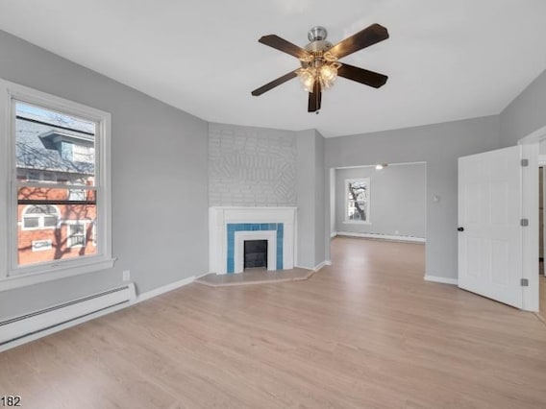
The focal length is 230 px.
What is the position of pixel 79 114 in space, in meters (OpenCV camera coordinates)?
(-2.01, -0.93, 2.47)

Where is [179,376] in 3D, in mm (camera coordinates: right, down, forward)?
(-688, 1274, 1739)

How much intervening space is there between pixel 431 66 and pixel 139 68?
9.71ft

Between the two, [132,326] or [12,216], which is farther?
[132,326]

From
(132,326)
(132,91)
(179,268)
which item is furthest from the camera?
(179,268)

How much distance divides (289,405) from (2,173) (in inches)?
112

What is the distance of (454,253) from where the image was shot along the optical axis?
3.70 meters

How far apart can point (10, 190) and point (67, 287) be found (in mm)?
1032

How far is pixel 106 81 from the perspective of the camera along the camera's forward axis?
2680 mm

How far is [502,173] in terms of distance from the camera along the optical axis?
294cm

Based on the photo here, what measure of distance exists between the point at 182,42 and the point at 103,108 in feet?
4.33

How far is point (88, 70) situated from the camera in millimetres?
2531

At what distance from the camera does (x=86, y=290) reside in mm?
2530

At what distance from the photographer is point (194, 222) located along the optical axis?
151 inches

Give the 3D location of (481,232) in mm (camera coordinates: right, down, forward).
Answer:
(2871, 393, 3173)

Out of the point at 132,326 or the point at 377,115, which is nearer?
the point at 132,326

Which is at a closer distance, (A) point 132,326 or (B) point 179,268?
(A) point 132,326

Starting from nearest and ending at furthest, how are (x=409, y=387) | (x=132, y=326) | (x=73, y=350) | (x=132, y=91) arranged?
(x=409, y=387), (x=73, y=350), (x=132, y=326), (x=132, y=91)

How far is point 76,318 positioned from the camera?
2.40 m

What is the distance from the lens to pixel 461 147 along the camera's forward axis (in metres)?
3.69

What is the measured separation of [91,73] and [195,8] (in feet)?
5.45

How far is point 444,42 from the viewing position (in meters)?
1.94

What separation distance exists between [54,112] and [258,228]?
2977 millimetres
